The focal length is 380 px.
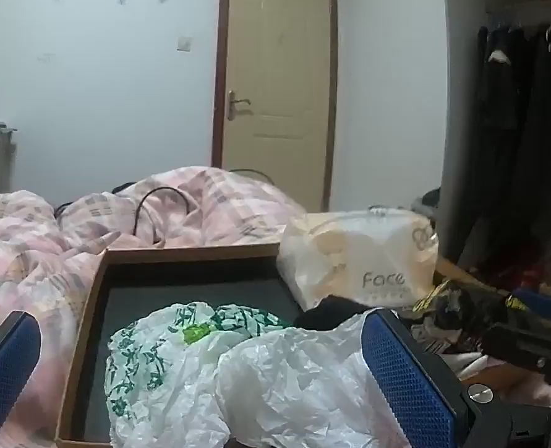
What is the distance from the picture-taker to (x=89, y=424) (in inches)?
8.07

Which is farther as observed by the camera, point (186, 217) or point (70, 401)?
point (186, 217)

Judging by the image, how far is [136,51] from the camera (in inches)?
84.53

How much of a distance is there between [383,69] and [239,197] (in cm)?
222.9

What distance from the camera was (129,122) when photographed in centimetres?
224.5

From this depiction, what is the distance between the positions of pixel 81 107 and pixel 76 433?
2.341m

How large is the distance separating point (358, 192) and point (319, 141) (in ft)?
1.649

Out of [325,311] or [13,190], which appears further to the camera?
[13,190]

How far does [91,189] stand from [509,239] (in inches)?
92.67

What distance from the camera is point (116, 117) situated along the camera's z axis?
219.9cm

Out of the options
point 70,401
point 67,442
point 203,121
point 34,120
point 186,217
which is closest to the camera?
point 67,442

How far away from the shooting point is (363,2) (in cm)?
247.5

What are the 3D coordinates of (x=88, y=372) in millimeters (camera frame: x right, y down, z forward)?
(-135, 116, 246)

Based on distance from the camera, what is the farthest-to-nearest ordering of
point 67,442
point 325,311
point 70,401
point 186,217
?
point 186,217 > point 325,311 > point 70,401 > point 67,442

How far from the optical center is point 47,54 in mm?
1877

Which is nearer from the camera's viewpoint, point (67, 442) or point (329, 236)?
point (67, 442)

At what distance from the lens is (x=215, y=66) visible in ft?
7.909

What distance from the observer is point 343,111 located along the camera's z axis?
9.360ft

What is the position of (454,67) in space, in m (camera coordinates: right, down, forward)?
(0.753, -0.597, 1.322)

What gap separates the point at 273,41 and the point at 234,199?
2.306 m

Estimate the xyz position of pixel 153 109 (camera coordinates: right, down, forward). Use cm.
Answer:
(-78.1, -74.7, 230.2)

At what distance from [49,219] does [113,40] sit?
6.672 feet

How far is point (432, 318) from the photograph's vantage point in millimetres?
231
